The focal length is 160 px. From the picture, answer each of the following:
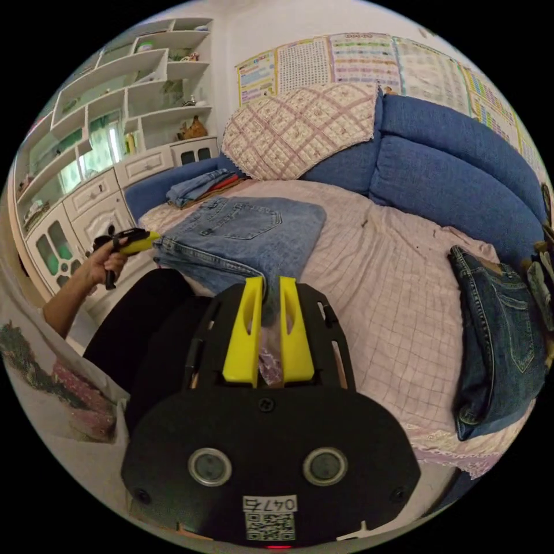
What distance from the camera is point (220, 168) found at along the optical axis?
1.328 m

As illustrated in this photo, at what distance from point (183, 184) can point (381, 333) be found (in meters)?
1.505

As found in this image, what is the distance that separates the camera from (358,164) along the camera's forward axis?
28.84 inches

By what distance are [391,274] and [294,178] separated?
953 millimetres

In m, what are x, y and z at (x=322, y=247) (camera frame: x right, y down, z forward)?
(0.133, -0.108, 0.476)

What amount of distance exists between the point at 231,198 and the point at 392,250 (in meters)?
0.702

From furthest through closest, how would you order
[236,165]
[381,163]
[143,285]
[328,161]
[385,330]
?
[236,165], [328,161], [381,163], [143,285], [385,330]

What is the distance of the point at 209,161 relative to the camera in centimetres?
133.4

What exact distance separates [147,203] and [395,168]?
6.120 feet

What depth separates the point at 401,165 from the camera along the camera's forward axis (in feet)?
1.848

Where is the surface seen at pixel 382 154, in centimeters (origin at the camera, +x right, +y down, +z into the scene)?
(58.5, -72.0, 63.0)

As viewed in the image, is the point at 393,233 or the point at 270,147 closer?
the point at 393,233

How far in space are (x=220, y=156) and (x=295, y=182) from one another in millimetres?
972

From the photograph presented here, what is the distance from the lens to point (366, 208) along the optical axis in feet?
2.305

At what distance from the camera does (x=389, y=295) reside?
332mm

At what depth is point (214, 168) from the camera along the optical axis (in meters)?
1.364

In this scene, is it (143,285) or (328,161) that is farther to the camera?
(328,161)

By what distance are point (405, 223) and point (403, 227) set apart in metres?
0.069

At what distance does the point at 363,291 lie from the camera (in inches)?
13.50

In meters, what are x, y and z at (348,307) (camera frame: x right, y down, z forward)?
(0.142, 0.052, 0.313)

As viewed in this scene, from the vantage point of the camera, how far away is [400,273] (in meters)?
0.380

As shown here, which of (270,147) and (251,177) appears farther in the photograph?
(251,177)

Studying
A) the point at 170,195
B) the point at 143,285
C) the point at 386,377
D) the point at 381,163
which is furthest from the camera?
the point at 170,195
